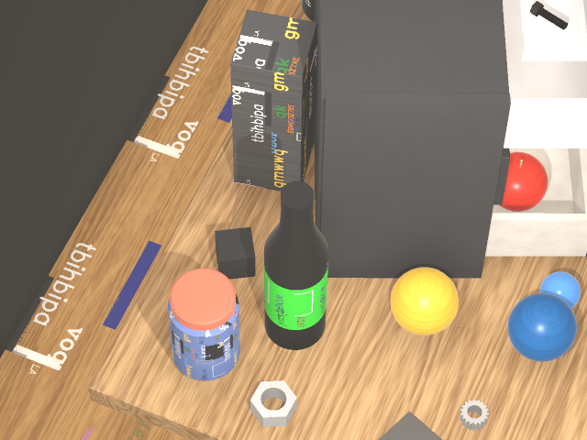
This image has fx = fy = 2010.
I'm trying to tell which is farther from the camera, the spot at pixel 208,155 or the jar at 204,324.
the spot at pixel 208,155
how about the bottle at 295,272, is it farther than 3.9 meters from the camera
no
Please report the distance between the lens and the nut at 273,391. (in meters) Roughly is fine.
approx. 1.9 meters
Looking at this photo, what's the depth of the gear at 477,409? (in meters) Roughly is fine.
approx. 1.9 meters
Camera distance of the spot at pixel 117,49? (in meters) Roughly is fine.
approx. 2.8 meters
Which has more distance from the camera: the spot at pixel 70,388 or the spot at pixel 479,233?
the spot at pixel 70,388
